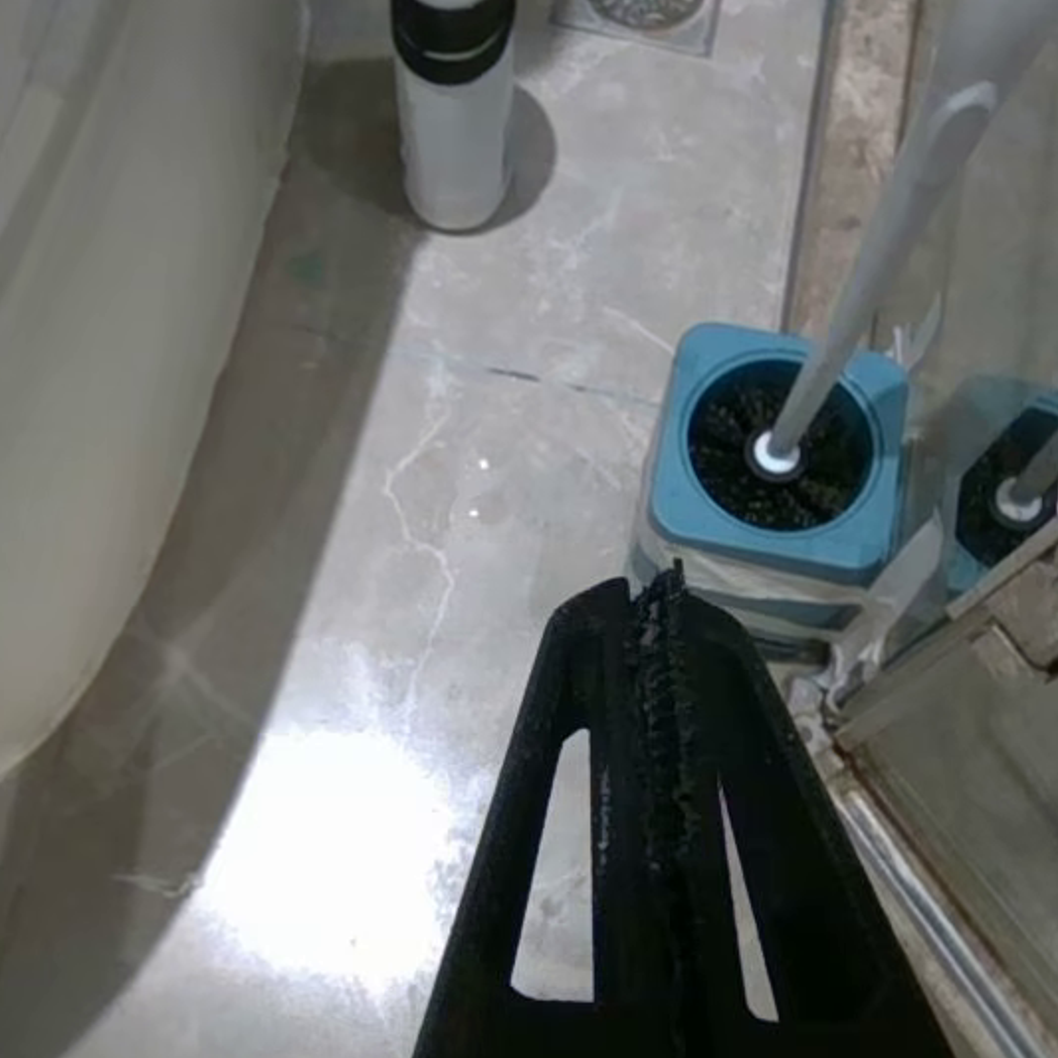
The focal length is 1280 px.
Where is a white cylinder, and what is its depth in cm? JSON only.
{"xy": [436, 48], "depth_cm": 59.9}
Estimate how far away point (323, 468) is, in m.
0.707
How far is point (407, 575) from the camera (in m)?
0.696
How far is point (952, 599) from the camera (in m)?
0.455
